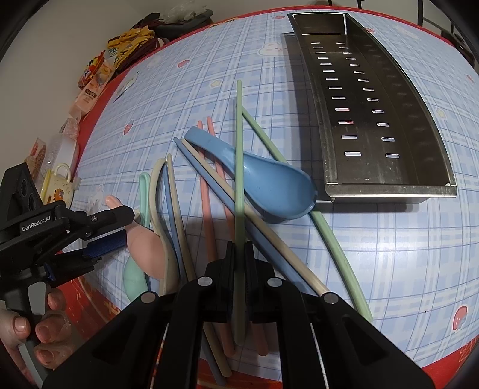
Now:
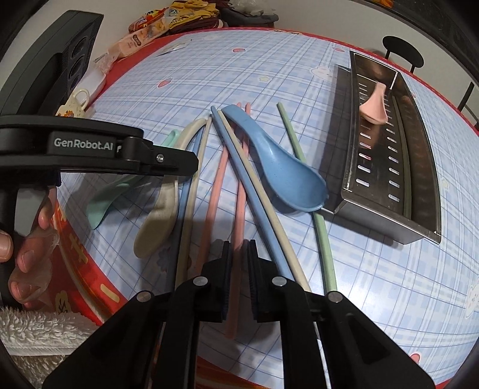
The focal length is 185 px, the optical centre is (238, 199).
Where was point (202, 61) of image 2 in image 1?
[154, 90]
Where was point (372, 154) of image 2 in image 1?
[353, 116]
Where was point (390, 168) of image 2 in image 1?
[377, 123]
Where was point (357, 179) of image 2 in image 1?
[346, 154]
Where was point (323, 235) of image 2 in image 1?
[326, 232]
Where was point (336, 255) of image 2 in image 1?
[348, 246]
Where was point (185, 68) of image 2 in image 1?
[141, 104]
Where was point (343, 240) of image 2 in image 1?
[350, 227]
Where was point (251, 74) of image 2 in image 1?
[201, 84]
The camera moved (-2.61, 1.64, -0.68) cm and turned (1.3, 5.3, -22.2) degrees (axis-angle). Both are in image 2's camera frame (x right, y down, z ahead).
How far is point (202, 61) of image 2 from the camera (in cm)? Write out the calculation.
In image 1: (154, 90)
Lens distortion: too large to triangulate
Depth ≈ 27.4 cm
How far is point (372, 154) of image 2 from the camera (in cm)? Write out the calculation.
In image 1: (353, 116)
Lens distortion: too large to triangulate
Depth ≈ 14.6 cm
